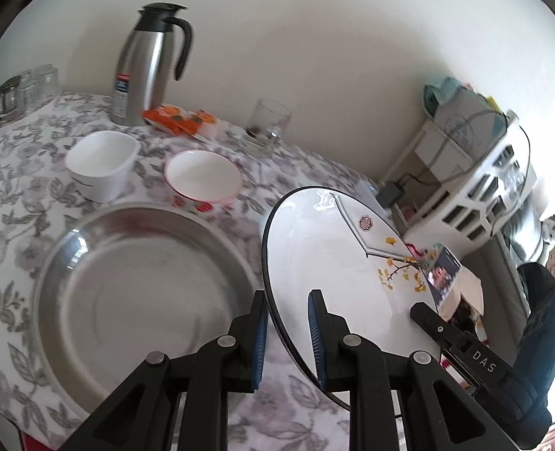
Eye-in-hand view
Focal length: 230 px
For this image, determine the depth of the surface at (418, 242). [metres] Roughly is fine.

0.55 m

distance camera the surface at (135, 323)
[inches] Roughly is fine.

7 in

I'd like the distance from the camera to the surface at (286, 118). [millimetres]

443 mm

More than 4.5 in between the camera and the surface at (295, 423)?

yep

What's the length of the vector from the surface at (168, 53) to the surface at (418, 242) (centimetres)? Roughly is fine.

75 cm

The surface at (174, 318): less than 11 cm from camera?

nope

